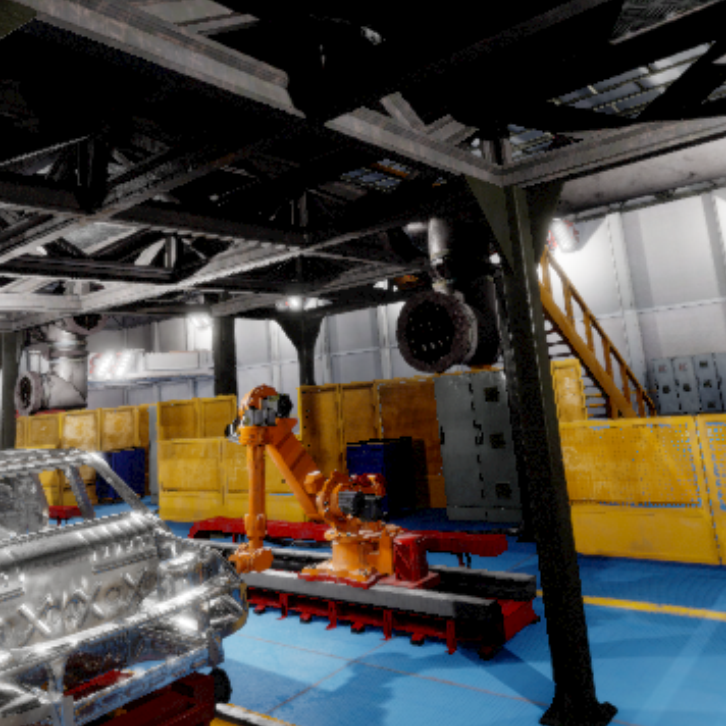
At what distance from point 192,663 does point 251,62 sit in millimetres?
3388

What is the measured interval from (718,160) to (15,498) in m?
6.94

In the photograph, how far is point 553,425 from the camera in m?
4.37

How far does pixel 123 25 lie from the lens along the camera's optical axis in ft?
7.56

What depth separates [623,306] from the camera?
982 inches

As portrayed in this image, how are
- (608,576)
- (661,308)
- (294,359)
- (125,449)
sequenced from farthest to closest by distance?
(294,359), (661,308), (125,449), (608,576)

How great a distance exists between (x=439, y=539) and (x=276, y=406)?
218cm

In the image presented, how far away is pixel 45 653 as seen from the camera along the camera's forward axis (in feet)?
11.8

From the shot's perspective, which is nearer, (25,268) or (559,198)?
(559,198)

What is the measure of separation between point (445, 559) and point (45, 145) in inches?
253

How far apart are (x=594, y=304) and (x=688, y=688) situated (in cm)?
2294

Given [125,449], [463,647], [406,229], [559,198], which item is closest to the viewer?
[559,198]

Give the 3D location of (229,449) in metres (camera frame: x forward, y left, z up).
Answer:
(12.06, 2.36, -1.46)

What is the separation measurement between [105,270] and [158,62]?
4527 millimetres

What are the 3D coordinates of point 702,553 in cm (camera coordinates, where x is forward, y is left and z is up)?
(712, -357, -195)

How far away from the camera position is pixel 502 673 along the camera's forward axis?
200 inches

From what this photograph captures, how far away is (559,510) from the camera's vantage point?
169 inches

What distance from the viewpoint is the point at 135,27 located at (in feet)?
7.68

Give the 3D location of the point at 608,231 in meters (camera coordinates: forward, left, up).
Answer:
(25.13, -9.77, 5.28)

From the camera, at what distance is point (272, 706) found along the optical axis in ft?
16.4

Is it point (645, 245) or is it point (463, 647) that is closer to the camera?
point (463, 647)

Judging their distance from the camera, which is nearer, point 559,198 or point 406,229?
point 559,198

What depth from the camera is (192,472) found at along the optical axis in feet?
41.9
